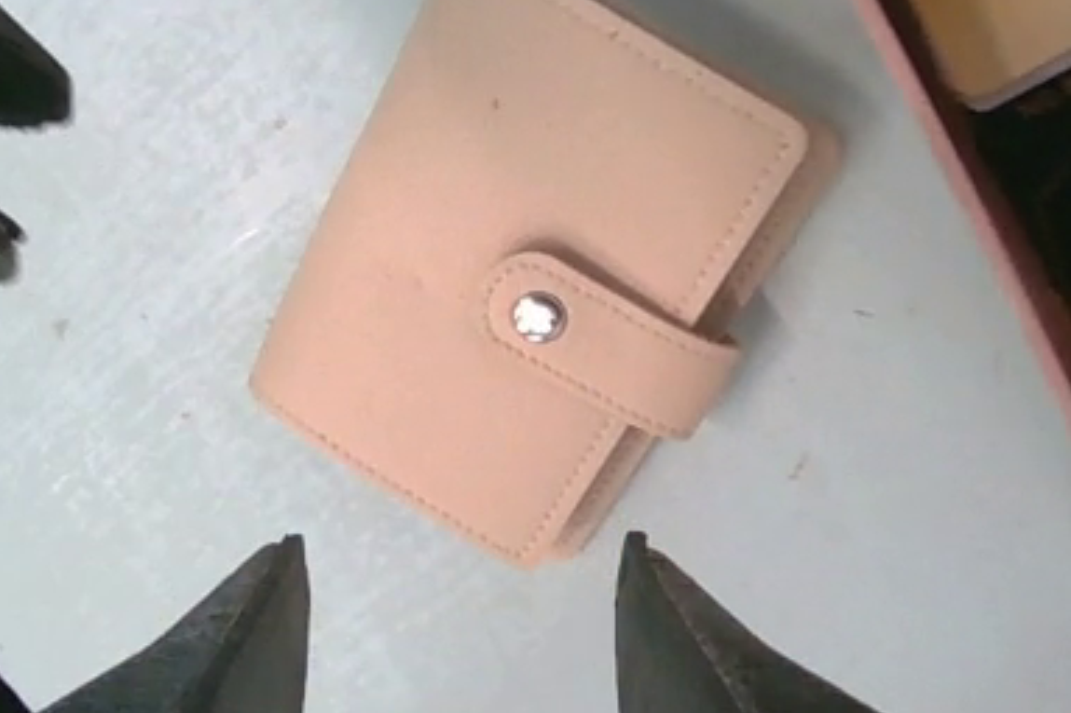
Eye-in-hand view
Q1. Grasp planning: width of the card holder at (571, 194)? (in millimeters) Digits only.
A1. 83

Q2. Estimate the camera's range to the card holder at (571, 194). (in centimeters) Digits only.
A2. 21.8

